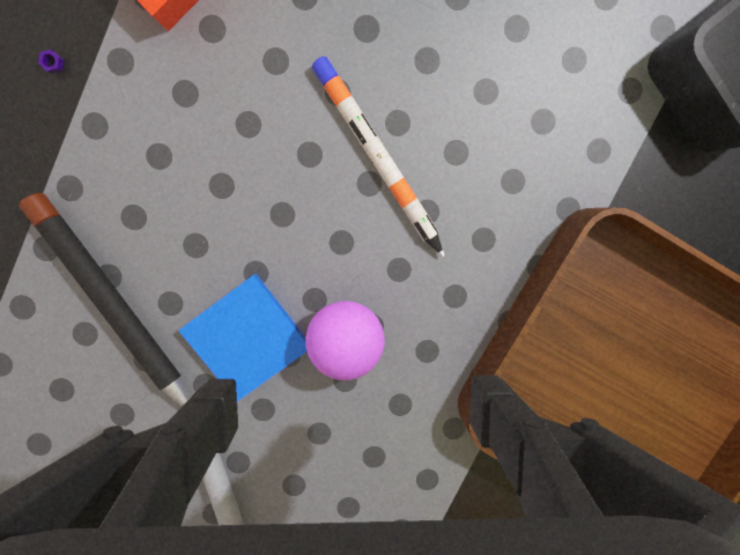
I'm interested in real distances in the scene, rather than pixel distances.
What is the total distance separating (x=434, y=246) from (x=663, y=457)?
19.9 centimetres

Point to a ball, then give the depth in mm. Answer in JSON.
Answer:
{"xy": [345, 340], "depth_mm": 242}

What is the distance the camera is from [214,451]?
5.87 inches

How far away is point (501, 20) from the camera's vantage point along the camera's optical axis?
0.868 ft

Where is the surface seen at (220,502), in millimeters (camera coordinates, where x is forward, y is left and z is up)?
(282, 88, -132)

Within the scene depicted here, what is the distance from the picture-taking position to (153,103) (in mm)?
262

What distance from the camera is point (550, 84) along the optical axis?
0.271 meters

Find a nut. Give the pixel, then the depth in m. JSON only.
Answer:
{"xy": [45, 61], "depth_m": 0.255}

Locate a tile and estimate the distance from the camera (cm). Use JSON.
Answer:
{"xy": [245, 337], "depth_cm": 27.4}

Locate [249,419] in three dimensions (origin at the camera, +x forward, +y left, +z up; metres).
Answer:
(0.290, 0.073, -0.085)

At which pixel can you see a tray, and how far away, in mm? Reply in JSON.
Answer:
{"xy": [628, 343], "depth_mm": 291}

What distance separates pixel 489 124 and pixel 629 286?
0.127m

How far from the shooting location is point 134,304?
27.7cm

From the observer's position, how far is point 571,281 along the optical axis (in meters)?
0.284

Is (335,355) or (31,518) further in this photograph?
(335,355)

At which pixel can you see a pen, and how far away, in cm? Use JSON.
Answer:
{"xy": [377, 152], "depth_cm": 26.1}

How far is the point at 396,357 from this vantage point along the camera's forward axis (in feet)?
0.947

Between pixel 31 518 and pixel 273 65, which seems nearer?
pixel 31 518

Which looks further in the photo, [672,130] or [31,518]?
[672,130]

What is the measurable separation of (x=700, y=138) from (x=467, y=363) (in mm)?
183

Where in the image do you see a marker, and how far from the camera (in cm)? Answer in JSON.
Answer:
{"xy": [221, 494], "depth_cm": 28.2}

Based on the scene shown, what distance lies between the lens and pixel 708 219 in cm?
28.6

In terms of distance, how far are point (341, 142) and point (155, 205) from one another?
0.110 meters
